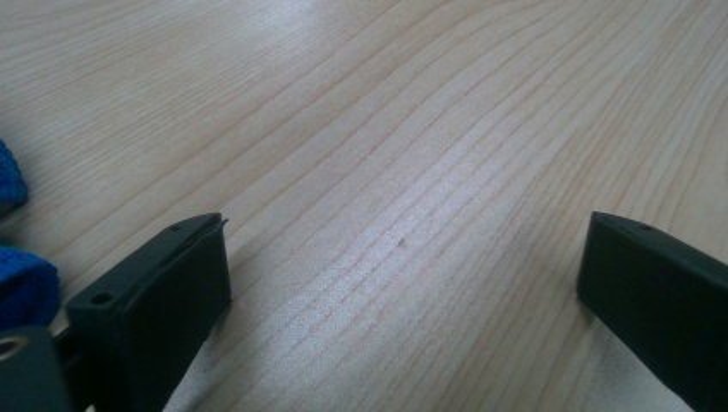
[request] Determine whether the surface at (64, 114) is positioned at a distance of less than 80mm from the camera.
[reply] Nope.
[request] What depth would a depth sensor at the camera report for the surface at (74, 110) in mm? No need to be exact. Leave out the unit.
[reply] 124
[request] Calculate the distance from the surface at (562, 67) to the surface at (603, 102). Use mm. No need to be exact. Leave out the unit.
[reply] 19
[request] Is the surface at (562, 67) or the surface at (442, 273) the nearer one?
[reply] surface at (442, 273)
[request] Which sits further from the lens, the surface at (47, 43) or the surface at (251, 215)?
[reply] surface at (47, 43)
